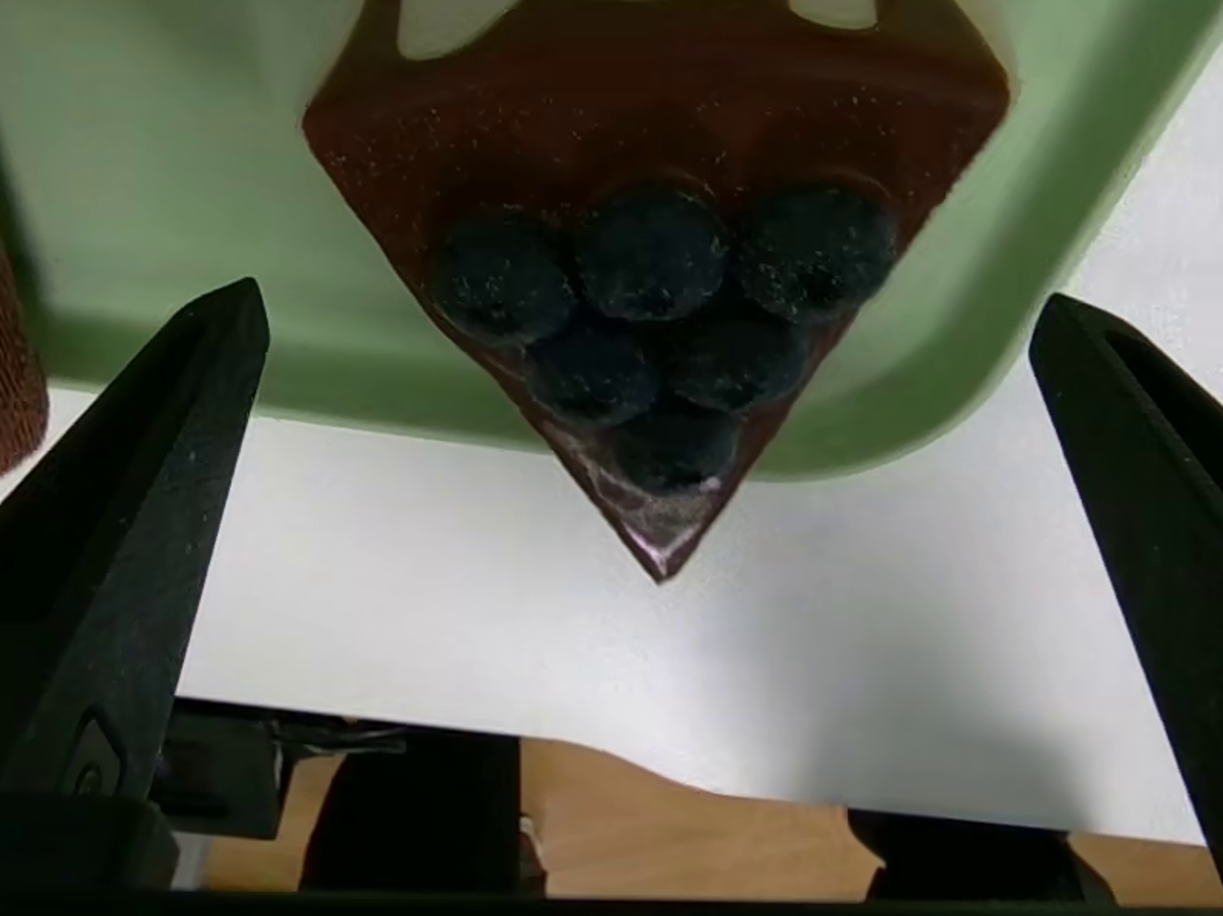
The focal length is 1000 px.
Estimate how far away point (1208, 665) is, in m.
0.089
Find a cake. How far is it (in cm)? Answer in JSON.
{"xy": [653, 164], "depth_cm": 9.7}
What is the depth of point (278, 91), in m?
0.146
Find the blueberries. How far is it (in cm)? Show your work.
Location: (662, 311)
Opposite edges: (576, 267), (723, 243)
Size in pixels = √((723 − 576)² + (267 − 243)²) = 149 px
True size ≈ 1.5 cm
Depth = focal length × true size ÷ size in pixels = 1000 × 1.5 ÷ 149 = 10.1 cm
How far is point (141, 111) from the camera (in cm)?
14.8
